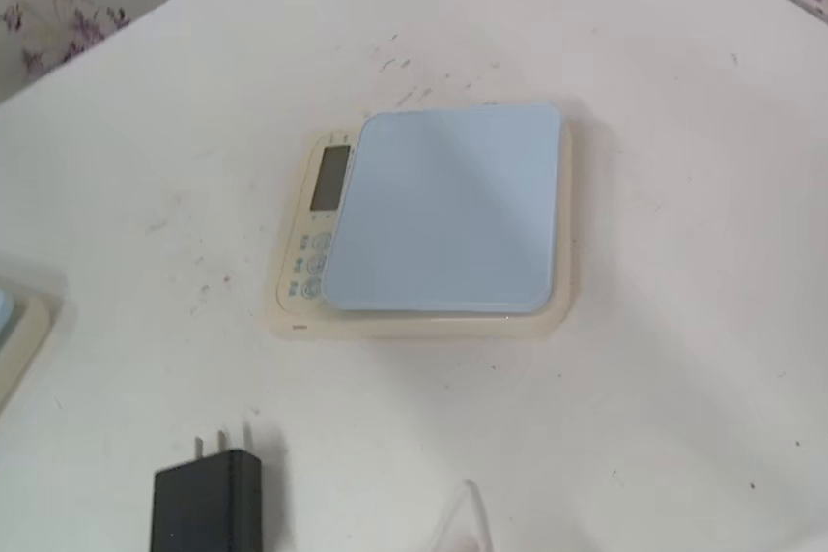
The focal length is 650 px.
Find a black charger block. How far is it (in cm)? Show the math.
Pixel: (209, 493)
Endpoints: (152, 521), (262, 518)
Apparent size = sqrt((262 - 152)^2 + (521 - 518)^2) = 110 px
Actual size: about 5.2 cm
Distance from the camera = focal length * actual size / apparent size = 650 * 5.2 / 110 = 30.7 cm
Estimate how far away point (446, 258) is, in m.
0.344
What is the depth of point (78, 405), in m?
0.387
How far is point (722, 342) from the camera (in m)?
0.328
